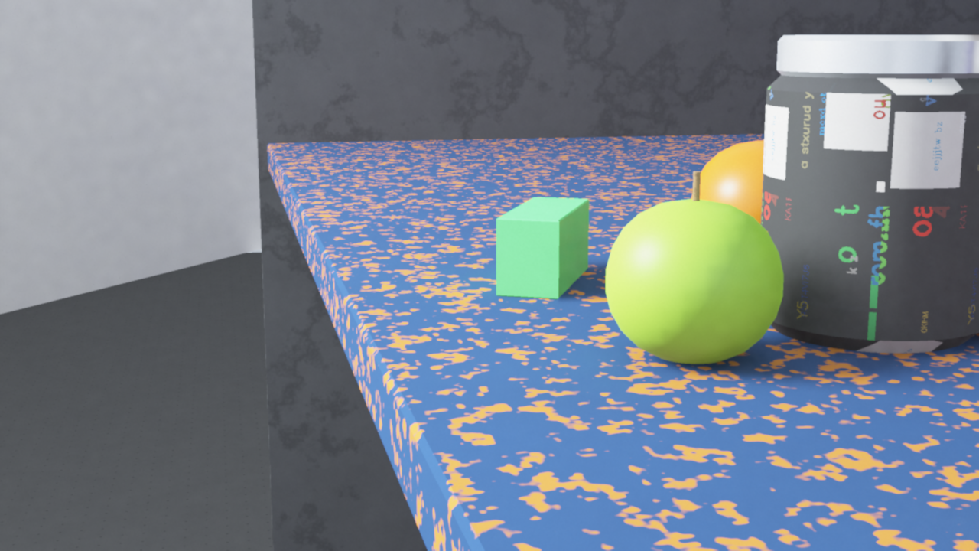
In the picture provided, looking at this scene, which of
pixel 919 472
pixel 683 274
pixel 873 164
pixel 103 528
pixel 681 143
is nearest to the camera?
pixel 919 472

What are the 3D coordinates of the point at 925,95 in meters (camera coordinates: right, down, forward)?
(0.150, -0.062, 0.404)

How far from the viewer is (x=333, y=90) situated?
1307 mm

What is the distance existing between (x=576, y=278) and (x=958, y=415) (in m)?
0.226

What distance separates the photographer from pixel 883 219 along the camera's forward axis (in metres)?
0.414

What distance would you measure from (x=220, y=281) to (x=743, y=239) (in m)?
4.050

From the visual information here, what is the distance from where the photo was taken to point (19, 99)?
3776mm

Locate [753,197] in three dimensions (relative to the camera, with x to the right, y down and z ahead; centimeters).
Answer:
(12.0, -3.6, 53.5)

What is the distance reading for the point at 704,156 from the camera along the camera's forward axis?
1.155 m

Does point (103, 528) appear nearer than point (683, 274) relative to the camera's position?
No

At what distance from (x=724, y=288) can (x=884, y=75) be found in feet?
0.321

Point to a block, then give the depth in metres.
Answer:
(541, 247), 0.514 metres

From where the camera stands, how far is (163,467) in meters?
2.426

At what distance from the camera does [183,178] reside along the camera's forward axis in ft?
14.754

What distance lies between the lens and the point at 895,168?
41.0 cm

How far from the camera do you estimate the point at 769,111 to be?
0.447 m

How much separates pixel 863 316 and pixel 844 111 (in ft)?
0.241

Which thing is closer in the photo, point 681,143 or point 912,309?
point 912,309
